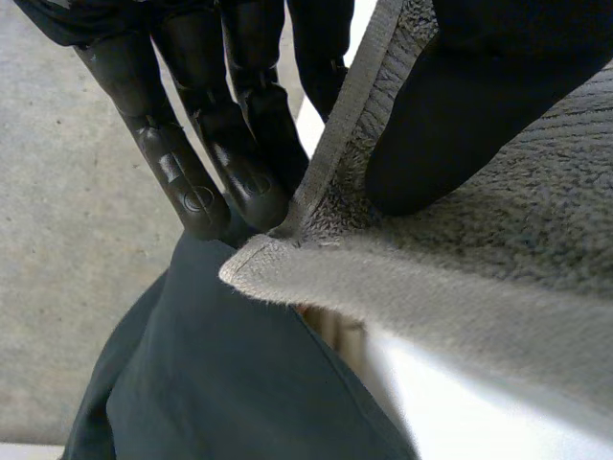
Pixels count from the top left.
<question>What's the depth to the spot at (16, 149)?
[a] 294 mm [b] 487 mm [c] 177 mm [d] 107 mm</question>
<answer>[b]</answer>
<question>Of the spot at (506, 440) and the spot at (61, 50), which sits deeper in the scene?
[a] the spot at (61, 50) [b] the spot at (506, 440)</question>
<answer>[a]</answer>
<question>does the spot at (50, 73) sit further than 250 mm away from the lens
[a] No [b] Yes</question>
<answer>[b]</answer>
<question>Depth of the spot at (51, 223) from the viewer?
[a] 508 mm [b] 1163 mm [c] 336 mm [d] 769 mm</question>
<answer>[a]</answer>
<question>Any idea how far the spot at (506, 440) is from the spot at (16, 149)?
[a] 604 mm [b] 1170 mm</question>
<answer>[a]</answer>
<question>If I'm looking through this camera, how far away is the spot at (65, 390)?
[a] 242 mm [b] 358 mm [c] 163 mm [d] 531 mm</question>
<answer>[d]</answer>
<question>Find the depth of the spot at (85, 200).
[a] 522 mm [b] 793 mm</question>
<answer>[a]</answer>
